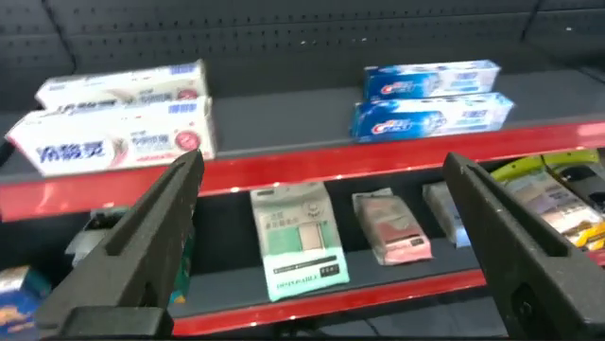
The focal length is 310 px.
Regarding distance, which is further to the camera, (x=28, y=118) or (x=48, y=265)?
(x=48, y=265)

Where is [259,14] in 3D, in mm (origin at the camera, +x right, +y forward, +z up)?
(-71, 543, 282)

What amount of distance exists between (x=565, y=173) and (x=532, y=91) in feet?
1.63

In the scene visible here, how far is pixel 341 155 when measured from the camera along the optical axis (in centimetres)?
38.1

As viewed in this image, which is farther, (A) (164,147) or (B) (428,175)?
(B) (428,175)

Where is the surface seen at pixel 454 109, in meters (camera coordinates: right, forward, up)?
(0.183, 0.367, 0.079)

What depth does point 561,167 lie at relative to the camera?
2.686ft

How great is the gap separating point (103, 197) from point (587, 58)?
84.3cm

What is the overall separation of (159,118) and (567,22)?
0.83 metres

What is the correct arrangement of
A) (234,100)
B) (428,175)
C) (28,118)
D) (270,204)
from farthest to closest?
(428,175) → (270,204) → (234,100) → (28,118)

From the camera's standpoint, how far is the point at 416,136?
385mm

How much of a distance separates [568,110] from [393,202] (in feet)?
1.34

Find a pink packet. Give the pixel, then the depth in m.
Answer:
(391, 227), 0.724 m

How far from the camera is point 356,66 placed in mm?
540

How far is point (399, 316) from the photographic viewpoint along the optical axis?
3.192ft

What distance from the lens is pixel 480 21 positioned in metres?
0.61

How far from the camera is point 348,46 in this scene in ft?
1.96

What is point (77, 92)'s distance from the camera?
377 mm
